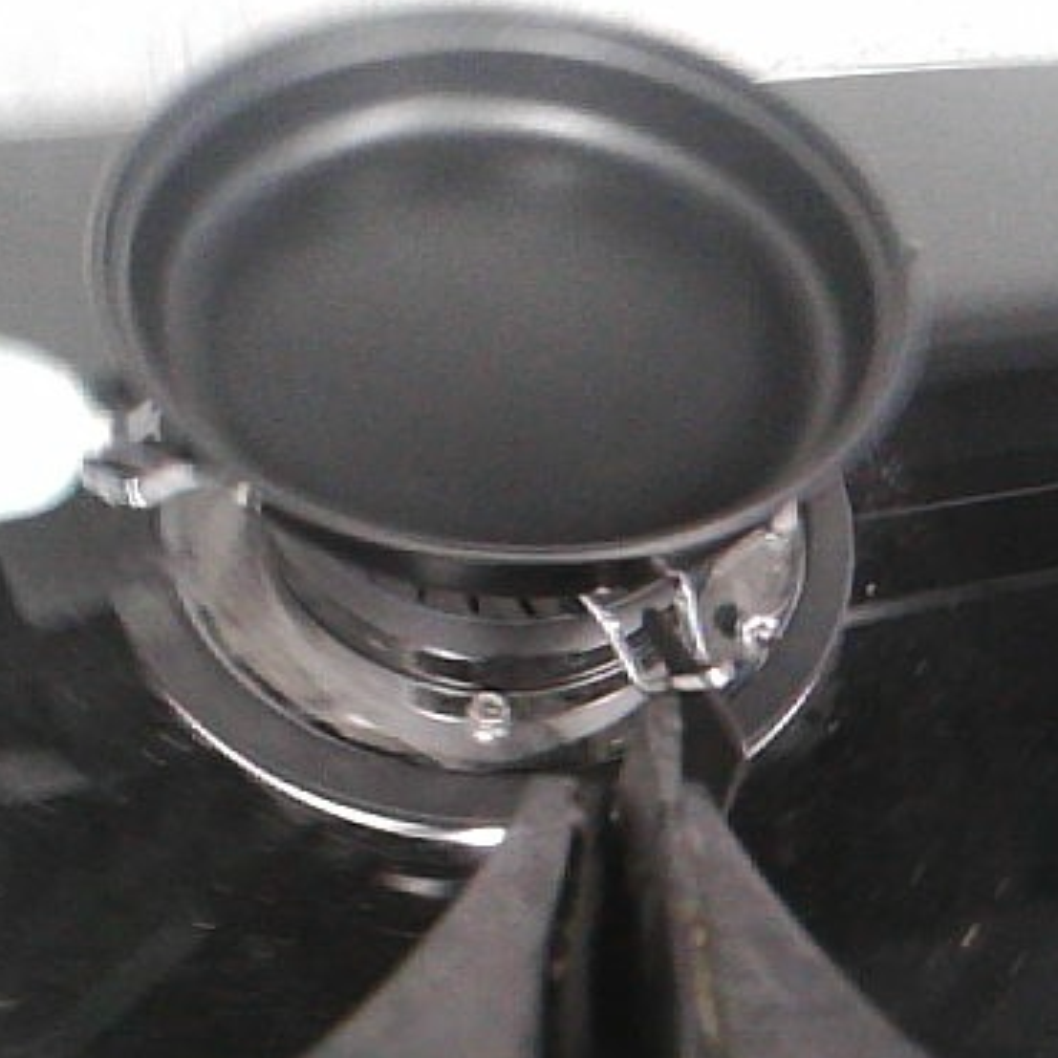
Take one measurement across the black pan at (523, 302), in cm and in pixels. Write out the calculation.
True size ≈ 16.3 cm
Opposite edges: (117, 336), (904, 257)
Size in pixels = √((904 - 117)² + (336 - 257)²) = 791 px
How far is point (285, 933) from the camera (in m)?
0.293
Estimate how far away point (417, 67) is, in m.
0.346
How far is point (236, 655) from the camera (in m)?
0.319
